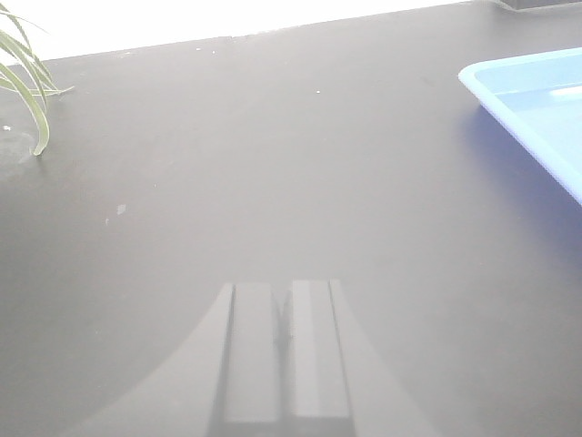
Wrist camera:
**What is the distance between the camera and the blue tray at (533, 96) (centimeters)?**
Estimated at 45.0 cm.

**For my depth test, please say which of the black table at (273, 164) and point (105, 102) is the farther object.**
The farther one is point (105, 102).

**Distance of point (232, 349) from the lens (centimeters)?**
It's roughly 8.8 cm from the lens.

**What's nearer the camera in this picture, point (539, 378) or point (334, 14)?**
Point (539, 378) is in front.

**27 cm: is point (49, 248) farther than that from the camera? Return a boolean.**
True

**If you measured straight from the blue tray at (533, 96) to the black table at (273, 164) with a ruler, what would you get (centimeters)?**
Just about 27.0 cm.

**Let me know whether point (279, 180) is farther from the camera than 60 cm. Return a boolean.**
False

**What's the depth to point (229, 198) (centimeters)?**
It's 38.5 cm away.

